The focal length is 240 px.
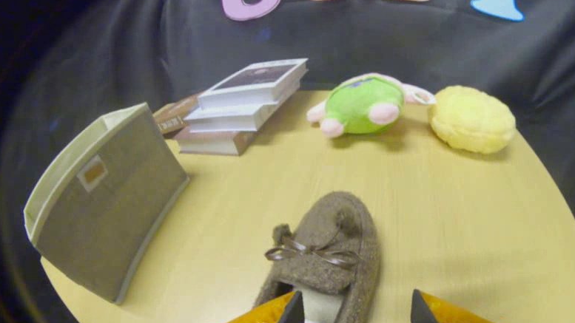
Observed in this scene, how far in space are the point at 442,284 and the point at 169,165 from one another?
433 millimetres

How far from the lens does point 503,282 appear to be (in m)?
0.15

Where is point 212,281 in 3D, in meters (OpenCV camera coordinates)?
(-0.103, 0.155, 0.253)

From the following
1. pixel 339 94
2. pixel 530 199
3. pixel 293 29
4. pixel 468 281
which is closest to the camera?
pixel 468 281

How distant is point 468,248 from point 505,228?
73 mm

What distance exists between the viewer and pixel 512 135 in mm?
280

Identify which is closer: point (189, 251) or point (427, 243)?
point (427, 243)

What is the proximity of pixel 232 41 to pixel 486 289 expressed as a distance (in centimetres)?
104.1

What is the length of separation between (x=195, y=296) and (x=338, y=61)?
30.72 inches

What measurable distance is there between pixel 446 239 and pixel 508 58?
0.69 meters

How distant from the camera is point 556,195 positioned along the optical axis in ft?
0.67

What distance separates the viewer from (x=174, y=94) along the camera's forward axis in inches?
41.56

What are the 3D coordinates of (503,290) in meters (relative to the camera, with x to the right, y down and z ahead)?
(0.224, 0.155, 0.145)

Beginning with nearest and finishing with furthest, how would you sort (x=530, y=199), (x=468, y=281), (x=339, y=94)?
(x=468, y=281) < (x=530, y=199) < (x=339, y=94)

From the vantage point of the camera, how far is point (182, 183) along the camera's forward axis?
0.41 metres

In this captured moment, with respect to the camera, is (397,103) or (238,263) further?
(397,103)

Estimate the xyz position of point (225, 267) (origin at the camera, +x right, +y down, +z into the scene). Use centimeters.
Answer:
(-8.5, 14.0, 26.7)

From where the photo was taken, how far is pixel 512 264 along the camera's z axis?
0.17 metres

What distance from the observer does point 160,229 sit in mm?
345

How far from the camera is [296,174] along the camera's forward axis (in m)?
0.38

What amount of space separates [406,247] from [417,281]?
1.94 inches

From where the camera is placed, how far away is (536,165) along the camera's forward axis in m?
0.26
